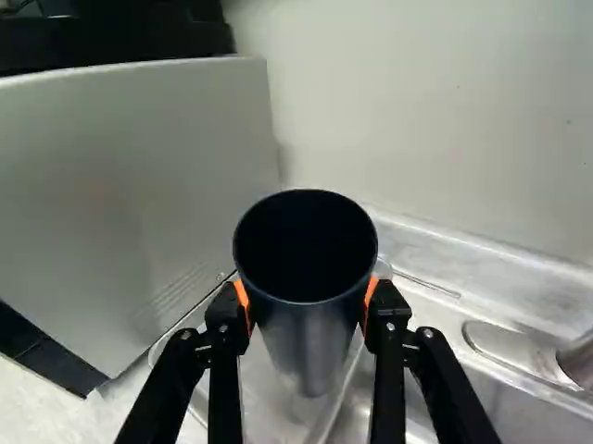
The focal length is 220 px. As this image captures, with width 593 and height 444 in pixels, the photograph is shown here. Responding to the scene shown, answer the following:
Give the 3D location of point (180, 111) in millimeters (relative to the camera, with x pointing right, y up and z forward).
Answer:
(-128, 123, 227)

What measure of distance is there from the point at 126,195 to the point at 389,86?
13.53 inches

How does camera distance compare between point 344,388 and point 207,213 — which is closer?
point 344,388

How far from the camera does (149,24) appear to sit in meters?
0.206

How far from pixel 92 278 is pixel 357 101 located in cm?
39.1

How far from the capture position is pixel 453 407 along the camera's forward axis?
85 millimetres

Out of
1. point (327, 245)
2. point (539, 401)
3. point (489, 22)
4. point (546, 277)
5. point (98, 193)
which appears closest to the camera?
point (327, 245)

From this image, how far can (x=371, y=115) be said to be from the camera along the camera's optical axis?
13.14 inches

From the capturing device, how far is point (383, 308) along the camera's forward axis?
0.121 metres

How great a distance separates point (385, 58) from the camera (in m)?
0.288

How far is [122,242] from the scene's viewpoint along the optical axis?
0.219 m

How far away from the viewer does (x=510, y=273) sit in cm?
32.3

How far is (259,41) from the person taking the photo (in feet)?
1.182

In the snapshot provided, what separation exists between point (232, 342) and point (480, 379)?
34.9 centimetres

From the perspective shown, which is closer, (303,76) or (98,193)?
(98,193)

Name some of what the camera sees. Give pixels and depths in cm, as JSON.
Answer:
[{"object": "cup", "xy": [310, 324], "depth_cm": 10.4}]

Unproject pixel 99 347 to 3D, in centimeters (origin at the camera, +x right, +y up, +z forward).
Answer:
(-21.6, -12.3, 22.9)

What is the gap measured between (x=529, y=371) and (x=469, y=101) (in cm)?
34.4
